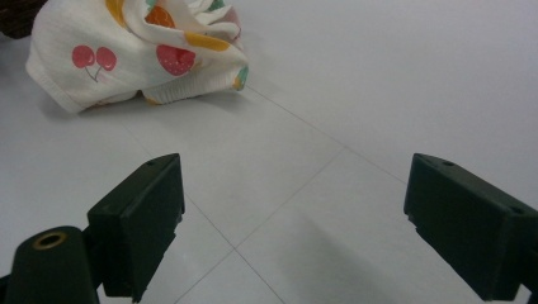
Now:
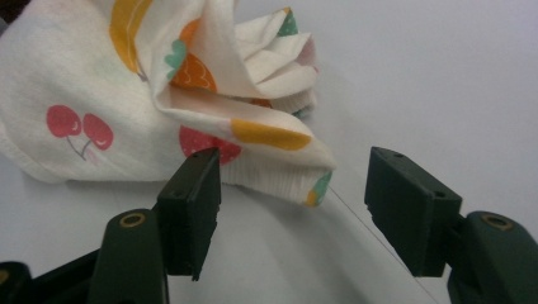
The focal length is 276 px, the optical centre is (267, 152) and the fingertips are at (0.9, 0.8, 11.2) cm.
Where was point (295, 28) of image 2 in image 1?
[222, 4]
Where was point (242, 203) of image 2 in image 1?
[202, 107]
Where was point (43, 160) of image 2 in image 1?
[68, 88]
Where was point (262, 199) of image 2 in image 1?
[212, 101]
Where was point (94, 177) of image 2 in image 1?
[104, 93]
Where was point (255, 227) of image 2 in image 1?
[211, 121]
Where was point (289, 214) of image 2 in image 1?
[230, 101]
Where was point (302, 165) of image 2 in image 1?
[229, 63]
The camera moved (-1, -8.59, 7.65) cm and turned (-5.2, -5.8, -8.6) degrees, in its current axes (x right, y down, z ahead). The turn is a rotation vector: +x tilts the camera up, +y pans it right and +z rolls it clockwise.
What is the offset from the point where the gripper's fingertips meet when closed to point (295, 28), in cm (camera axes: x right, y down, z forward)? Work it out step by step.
Same point in image 1: (222, 4)
Lens distortion: small
Without the rotation = (222, 4) rotated by (5.2, 5.8, 8.6) degrees = (274, -32)
Disparity in y = -32 − 28 = -60 px
Pixels from centre = -32 − 152 = -184 px
Depth = (focal length × move down − pixels from centre × move ahead) / disparity = (276 × (-8.59) − (-184) × 7.65) / (-60) = (-2370.84 − (-1407.6)) / (-60) = -963.24 / (-60) = 16.1 cm
Right of the camera = (x − centre x) × depth / focal length = (295 − 267) × 16.1 / 276 = 1.6 cm
Down from the camera = (y − centre y) × depth / focal length = (28 − 152) × 16.1 / 276 = -7.2 cm
Offset = (right, down, depth) − fingertips = (1.6, -7.2, 16.1) − (0.9, 0.8, 11.2) = (0.7, -8.0, 4.9) cm
Is that point where the fingertips would close? no
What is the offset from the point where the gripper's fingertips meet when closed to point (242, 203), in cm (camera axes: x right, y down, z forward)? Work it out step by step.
Same point in image 1: (202, 107)
Lens distortion: small
Without the rotation = (202, 107) rotated by (5.2, 5.8, 8.6) degrees = (239, 75)
Disparity in y = 75 − 203 = -128 px
Pixels from centre = 75 − 152 = -77 px
Depth = (focal length × move down − pixels from centre × move ahead) / disparity = (276 × (-8.59) − (-77) × 7.65) / (-128) = (-2370.84 − (-589.05)) / (-128) = -1781.79 / (-128) = 13.9 cm
Right of the camera = (x − centre x) × depth / focal length = (242 − 267) × 13.9 / 276 = -1.3 cm
Down from the camera = (y − centre y) × depth / focal length = (203 − 152) × 13.9 / 276 = 2.6 cm
Offset = (right, down, depth) − fingertips = (-1.3, 2.6, 13.9) − (0.9, 0.8, 11.2) = (-2.2, 1.8, 2.7) cm
Is that point where the fingertips would close? no
